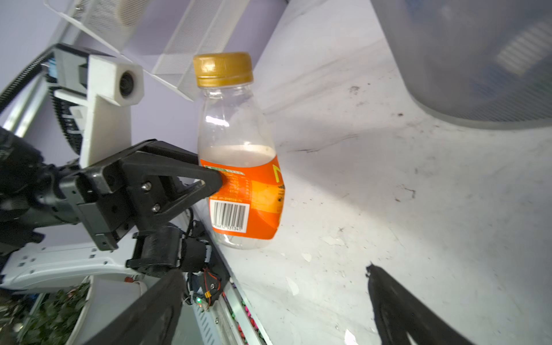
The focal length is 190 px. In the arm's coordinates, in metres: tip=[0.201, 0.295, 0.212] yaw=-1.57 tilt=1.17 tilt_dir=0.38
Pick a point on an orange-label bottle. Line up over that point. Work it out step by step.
Orange-label bottle: pixel (246, 206)
Spot straight below the gripper: (384, 287)
Offset right in the picture ≈ -0.053 m
Offset up in the picture ≈ 0.057 m
Picture right, in the arm's axes = (cos(yaw), sin(yaw)) = (cos(-1.57), sin(-1.57)) = (0.001, -1.000)
Picture up, in the arm's axes = (-sin(yaw), cos(yaw)) = (1.000, 0.001)
Move = offset right × picture right + offset up × picture up = -0.053 × (0.001, -1.000) + 0.057 × (1.000, 0.001) = (0.057, 0.053) m
New position = tip + move = (0.201, 0.295) + (0.057, 0.053) = (0.258, 0.348) m
Distance to move = √(0.057² + 0.053²) = 0.078 m
Lined up before moving (within 0.02 m)? 0.078 ≥ 0.02, so no
